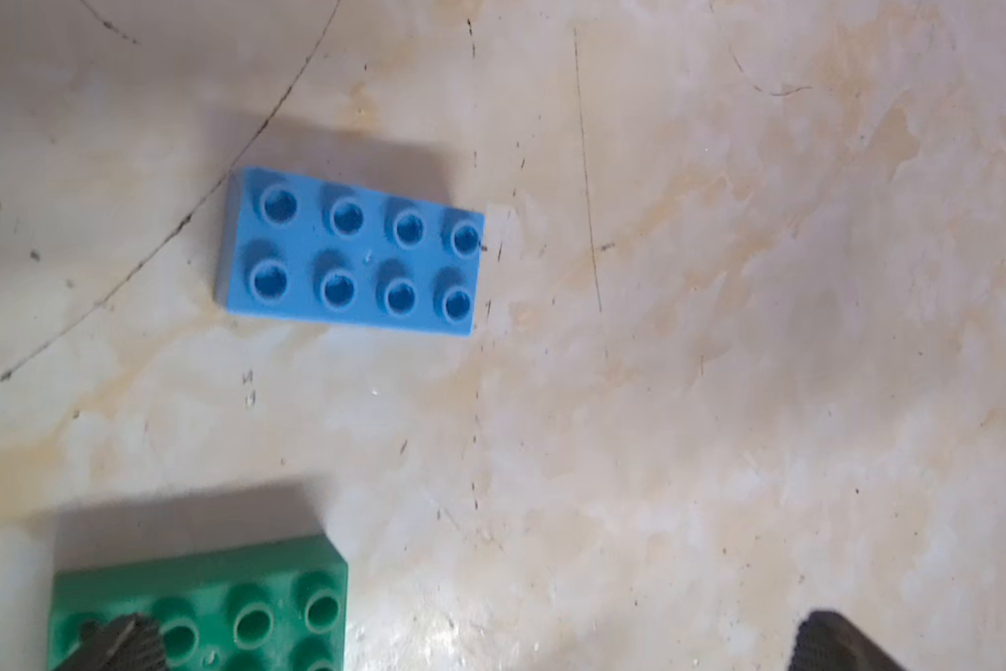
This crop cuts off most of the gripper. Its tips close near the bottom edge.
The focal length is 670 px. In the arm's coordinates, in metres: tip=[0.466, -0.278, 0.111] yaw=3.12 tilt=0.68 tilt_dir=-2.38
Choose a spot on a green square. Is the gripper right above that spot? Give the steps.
Green square: at (251, 609)
Where the gripper would land: (294, 477)
Offset right in the image ≈ -0.016 m
Offset up in the image ≈ -0.020 m
Image right, in the arm's axes = (cos(yaw), sin(yaw)) = (cos(3.12), sin(3.12)) = (-1.000, 0.022)
Image up, in the arm's axes = (-sin(yaw), cos(yaw)) = (-0.022, -1.000)
Move = offset right × image right + offset up × image up = -0.016 × (-1.000, 0.022) + (-0.020) × (-0.022, -1.000) = (0.016, 0.020) m
New position = tip + move = (0.466, -0.278) + (0.016, 0.020) = (0.482, -0.258) m
Distance to move = √(0.016² + 0.020²) = 0.026 m
Lined up (within 0.02 m)? 0.026 ≥ 0.02, so no
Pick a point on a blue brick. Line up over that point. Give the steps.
Blue brick: at (344, 256)
Where the gripper would land: (294, 477)
Offset right in the image ≈ 0.007 m
Offset up in the image ≈ 0.054 m
Image right, in the arm's axes = (cos(yaw), sin(yaw)) = (cos(3.12), sin(3.12)) = (-1.000, 0.022)
Image up, in the arm's axes = (-sin(yaw), cos(yaw)) = (-0.022, -1.000)
Move = offset right × image right + offset up × image up = 0.007 × (-1.000, 0.022) + 0.054 × (-0.022, -1.000) = (-0.008, -0.054) m
New position = tip + move = (0.466, -0.278) + (-0.008, -0.054) = (0.458, -0.332) m
Distance to move = √((-0.008)² + (-0.054)²) = 0.055 m
Already lined up (within 0.02 m)? 0.055 ≥ 0.02, so no
